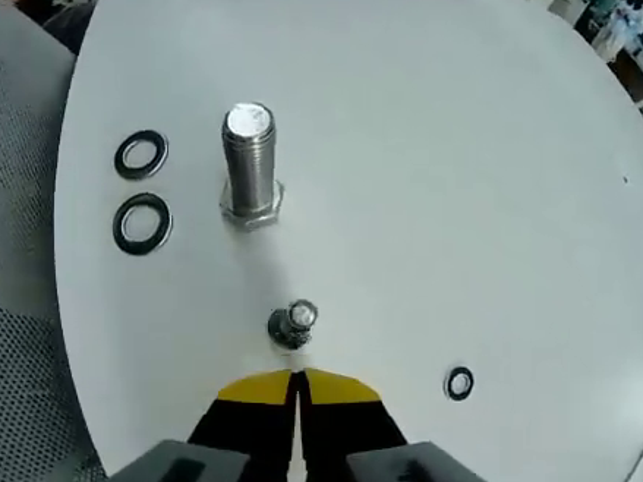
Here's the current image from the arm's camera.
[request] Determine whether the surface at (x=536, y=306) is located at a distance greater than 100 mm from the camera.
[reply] Yes
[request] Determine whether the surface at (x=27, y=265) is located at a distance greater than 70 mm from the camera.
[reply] Yes
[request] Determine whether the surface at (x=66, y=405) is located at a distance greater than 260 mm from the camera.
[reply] No
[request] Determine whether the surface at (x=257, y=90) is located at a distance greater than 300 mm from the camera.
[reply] No
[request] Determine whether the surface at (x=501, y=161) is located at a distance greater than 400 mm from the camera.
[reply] No
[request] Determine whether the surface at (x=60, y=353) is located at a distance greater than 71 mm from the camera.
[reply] Yes
